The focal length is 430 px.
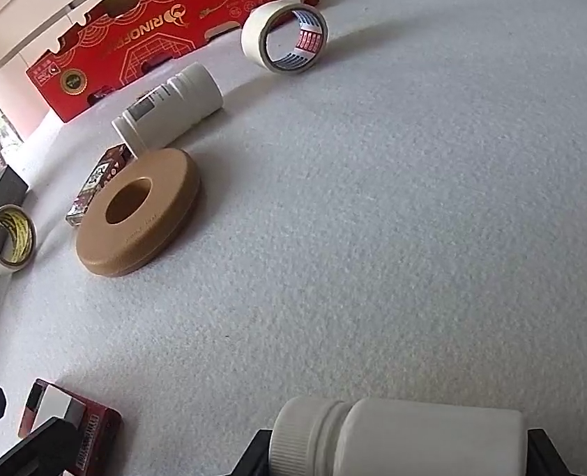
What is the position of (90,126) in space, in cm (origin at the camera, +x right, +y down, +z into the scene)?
(-21.7, -12.4, 40.8)

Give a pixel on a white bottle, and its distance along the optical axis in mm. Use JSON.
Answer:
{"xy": [431, 456], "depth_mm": 80}

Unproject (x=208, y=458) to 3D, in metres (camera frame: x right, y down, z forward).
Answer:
(-0.034, 0.076, 0.139)

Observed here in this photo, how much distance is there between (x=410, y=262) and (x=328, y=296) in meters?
0.034

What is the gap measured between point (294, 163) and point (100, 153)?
213mm

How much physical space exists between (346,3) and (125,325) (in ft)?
1.106

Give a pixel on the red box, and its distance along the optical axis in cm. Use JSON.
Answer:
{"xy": [99, 440], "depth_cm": 15.1}

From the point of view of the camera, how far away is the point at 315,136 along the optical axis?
0.761 ft

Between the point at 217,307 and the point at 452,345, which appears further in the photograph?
the point at 217,307

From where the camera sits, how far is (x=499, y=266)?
14.2 cm

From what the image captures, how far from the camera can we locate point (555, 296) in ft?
0.416

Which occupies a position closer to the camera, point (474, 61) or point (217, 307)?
point (217, 307)

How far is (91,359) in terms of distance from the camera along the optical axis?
0.636ft

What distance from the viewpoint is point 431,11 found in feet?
0.997

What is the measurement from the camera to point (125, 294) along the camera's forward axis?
21.1 centimetres

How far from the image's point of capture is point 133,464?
0.149 m

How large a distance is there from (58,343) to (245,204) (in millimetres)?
131

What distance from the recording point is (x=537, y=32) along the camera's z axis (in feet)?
0.799

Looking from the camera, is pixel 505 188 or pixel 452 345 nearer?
pixel 452 345
